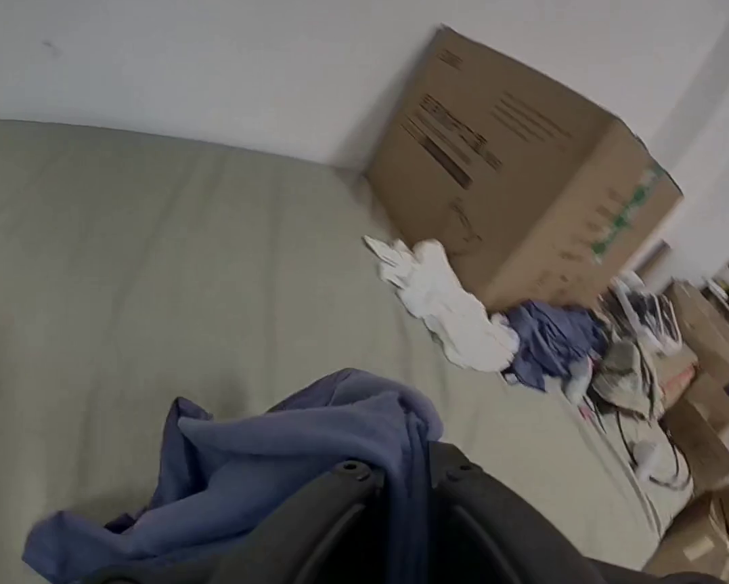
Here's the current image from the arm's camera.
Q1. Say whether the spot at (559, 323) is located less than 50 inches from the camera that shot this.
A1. yes

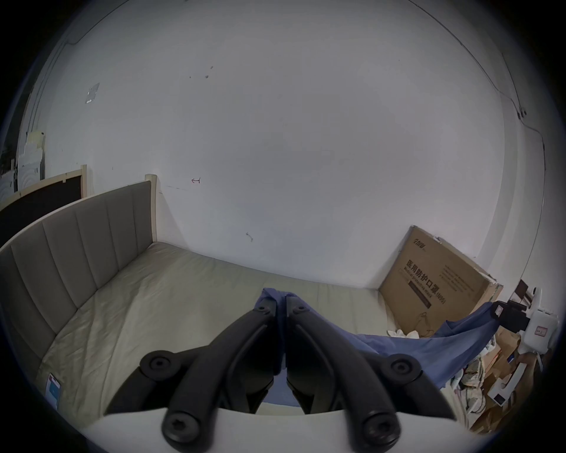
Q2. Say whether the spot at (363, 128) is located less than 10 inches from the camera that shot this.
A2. no

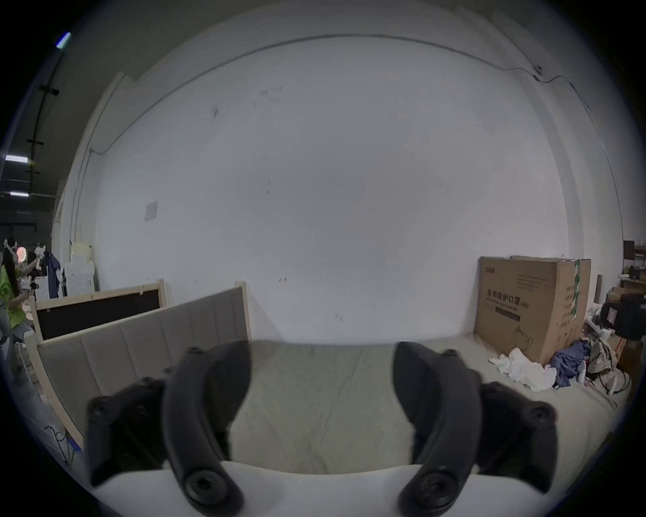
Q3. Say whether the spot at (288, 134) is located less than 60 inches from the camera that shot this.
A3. yes

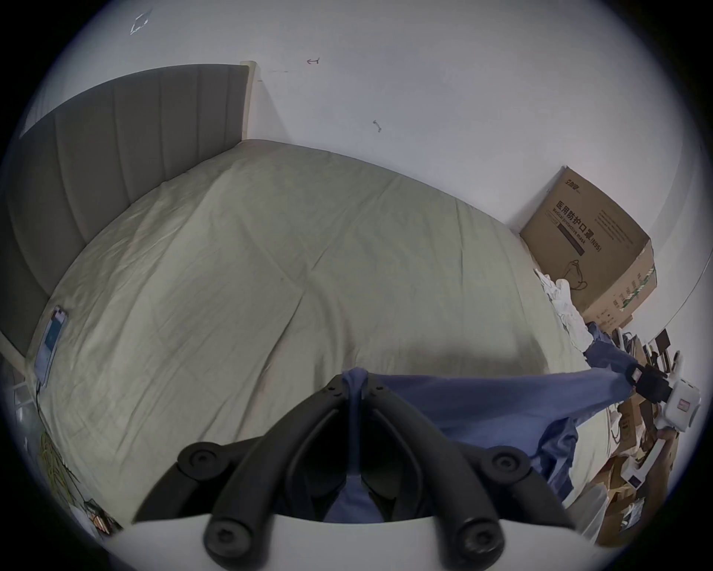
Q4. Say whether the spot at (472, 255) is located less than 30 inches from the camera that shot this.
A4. yes

